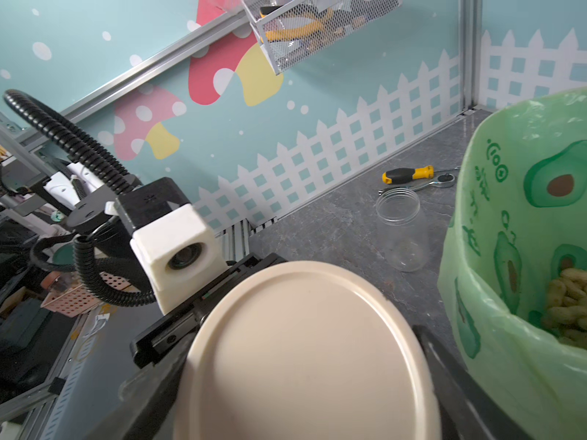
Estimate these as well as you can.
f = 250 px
[INFO] nearest to cam (pixel (157, 162)|the flat lid at (307, 351)): flat lid at (307, 351)
[INFO] pixel (319, 422) z-depth (metres): 0.077
[INFO] the flat lid at (307, 351) to pixel (157, 162) straight line (metres): 0.654
